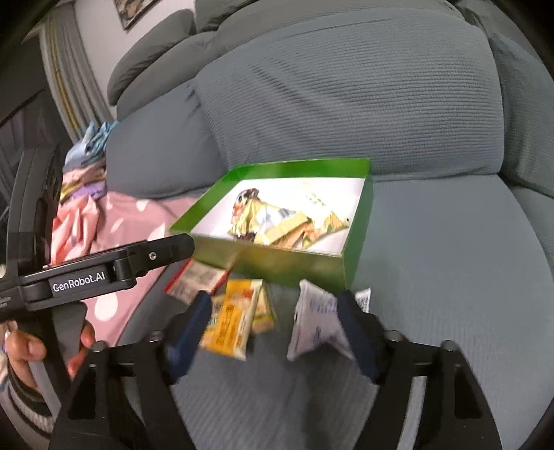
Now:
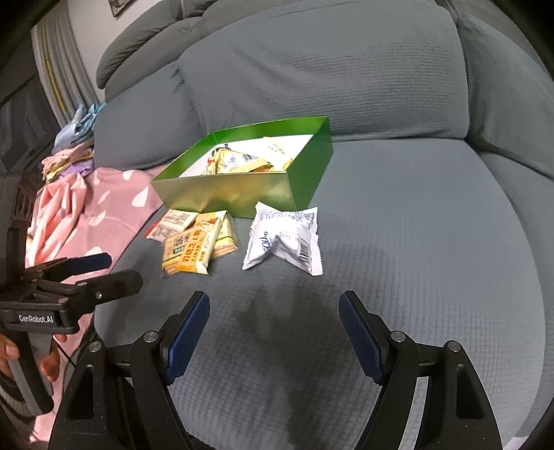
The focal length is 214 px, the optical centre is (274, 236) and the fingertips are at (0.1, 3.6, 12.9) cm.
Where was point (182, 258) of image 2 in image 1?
[215, 339]
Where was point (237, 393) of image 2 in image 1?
out of view
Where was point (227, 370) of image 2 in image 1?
out of view
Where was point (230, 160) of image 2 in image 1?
[264, 218]
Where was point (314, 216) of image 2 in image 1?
[368, 300]
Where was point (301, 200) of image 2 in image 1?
[350, 274]
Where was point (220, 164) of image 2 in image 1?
[252, 221]
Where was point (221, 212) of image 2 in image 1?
[256, 281]
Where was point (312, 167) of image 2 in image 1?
[360, 229]
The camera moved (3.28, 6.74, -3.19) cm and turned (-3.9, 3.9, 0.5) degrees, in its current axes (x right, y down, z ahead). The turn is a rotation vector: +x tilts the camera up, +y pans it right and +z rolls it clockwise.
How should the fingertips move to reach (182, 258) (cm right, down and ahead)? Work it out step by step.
In image 1: (215, 339)
Lens distortion: too large to triangulate
Depth by eye ≈ 22.7 cm
Right of the camera ≈ -10.5 cm
Down from the camera ≈ 2.5 cm
From the fingertips = (right, down, depth) − fingertips = (-10.5, 2.5, 22.7) − (0.1, 3.6, 12.9) = (-10.6, -1.1, 9.8) cm
Between the fingers? no
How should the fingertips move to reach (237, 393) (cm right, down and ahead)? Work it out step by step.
In image 1: out of view, so can't triangulate
Depth by eye ≈ 13.8 cm
Right of the camera ≈ -3.1 cm
Down from the camera ≈ 12.8 cm
From the fingertips = (right, down, depth) − fingertips = (-3.1, 12.8, 13.8) − (0.1, 3.6, 12.9) = (-3.2, 9.2, 0.9) cm
Between the fingers? no
